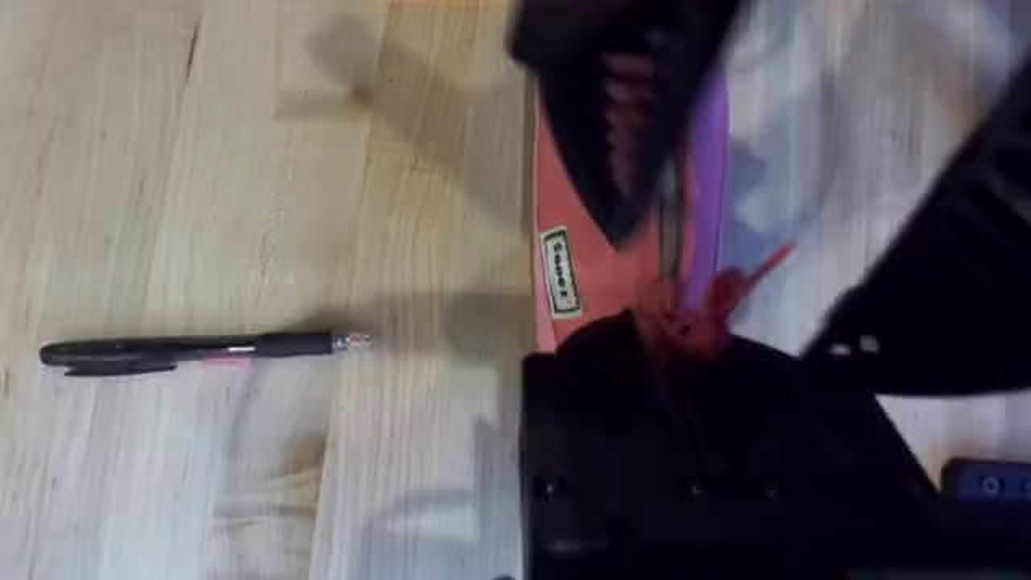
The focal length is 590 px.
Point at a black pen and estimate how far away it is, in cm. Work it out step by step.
Pixel: (113, 356)
Endpoints: (42, 361), (370, 341)
Apparent size = sqrt((370 - 42)^2 + (361 - 341)^2) = 329 px
True size: about 14.3 cm
Depth = focal length * true size / apparent size = 590 * 14.3 / 329 = 25.6 cm
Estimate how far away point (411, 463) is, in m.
0.267
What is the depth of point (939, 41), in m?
0.306
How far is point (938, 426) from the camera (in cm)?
28.0
